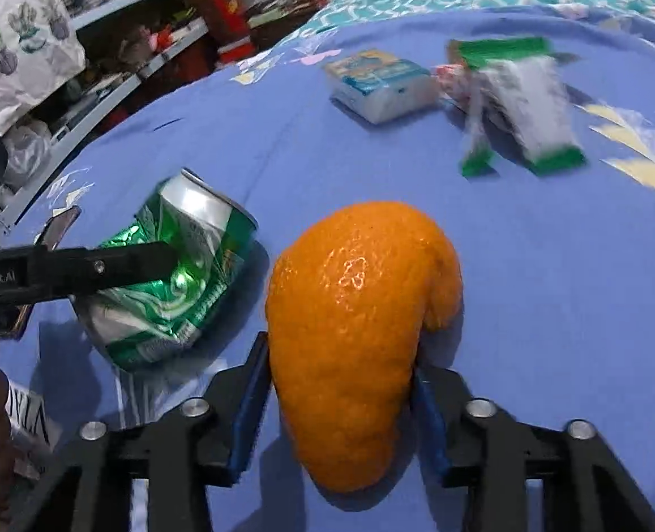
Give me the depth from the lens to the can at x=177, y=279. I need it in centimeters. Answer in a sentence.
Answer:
Judging by eye, the can at x=177, y=279 is 14.9 cm from the camera.
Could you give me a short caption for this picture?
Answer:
A gripper reaches for a piece of orange peel on a blue cloth, with a crushed green can close by.
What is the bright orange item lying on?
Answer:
It is lying on a blue cloth, between the two dark gripper jaws.
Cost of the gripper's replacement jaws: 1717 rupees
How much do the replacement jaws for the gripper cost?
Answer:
1717 rupees
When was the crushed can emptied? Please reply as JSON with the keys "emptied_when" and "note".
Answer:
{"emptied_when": null, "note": "The photo can't show when the can was emptied."}
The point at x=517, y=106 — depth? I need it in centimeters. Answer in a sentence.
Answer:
The z-distance from the camera to the point at x=517, y=106 is 16.3 cm.
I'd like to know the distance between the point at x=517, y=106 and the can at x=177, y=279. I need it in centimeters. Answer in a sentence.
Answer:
Measured in 3D, the distance from the point at x=517, y=106 to the can at x=177, y=279 is 20.2 cm.
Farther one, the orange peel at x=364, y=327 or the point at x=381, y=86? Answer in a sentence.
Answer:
Of the orange peel at x=364, y=327 and the point at x=381, y=86, the one farther from the camera is the point at x=381, y=86.
